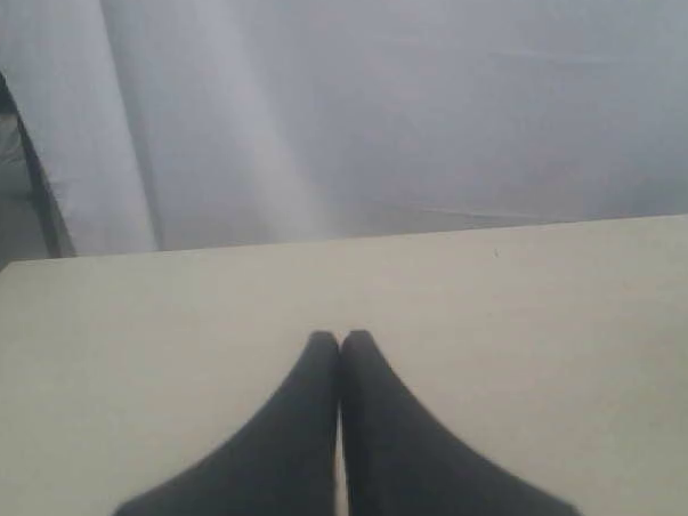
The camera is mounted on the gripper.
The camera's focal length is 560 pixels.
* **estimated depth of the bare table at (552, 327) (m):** 0.524
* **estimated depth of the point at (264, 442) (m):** 0.074
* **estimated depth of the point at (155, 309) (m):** 0.584
